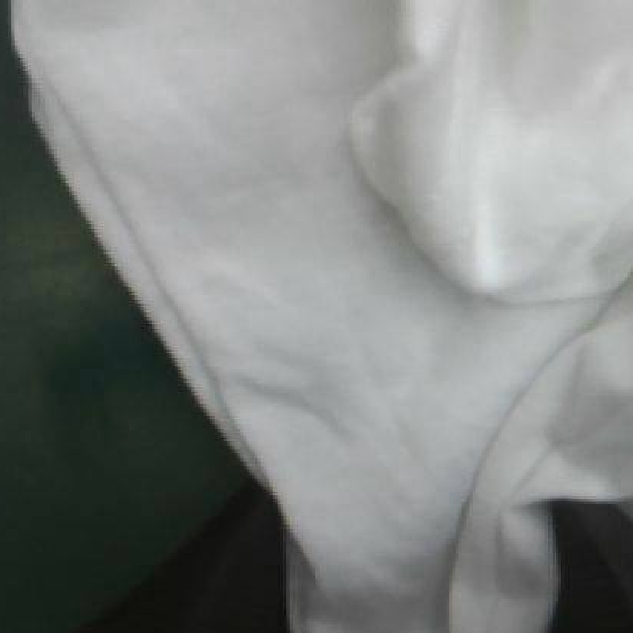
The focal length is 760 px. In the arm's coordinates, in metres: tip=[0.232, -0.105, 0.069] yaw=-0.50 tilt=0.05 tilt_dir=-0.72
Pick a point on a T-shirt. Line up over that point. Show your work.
T-shirt: at (440, 308)
Going straight down, the gripper lands at: (427, 530)
Error right in the image ≈ 0.002 m
Error up in the image ≈ 0.038 m
Image right, in the arm's axes = (cos(yaw), sin(yaw)) = (cos(-0.50), sin(-0.50)) = (0.878, -0.479)
Image up, in the arm's axes = (-sin(yaw), cos(yaw)) = (0.479, 0.878)
Move = error right * image right + error up * image up = 0.002 * (0.878, -0.479) + 0.038 * (0.479, 0.878) = (0.020, 0.032) m
Target = tip + move = (0.232, -0.105) + (0.020, 0.032) = (0.252, -0.073) m
Length of the move = sqrt(0.020^2 + 0.032^2) = 0.038 m
Lined up already (within 0.02 m)? 0.038 >= 0.02, so no
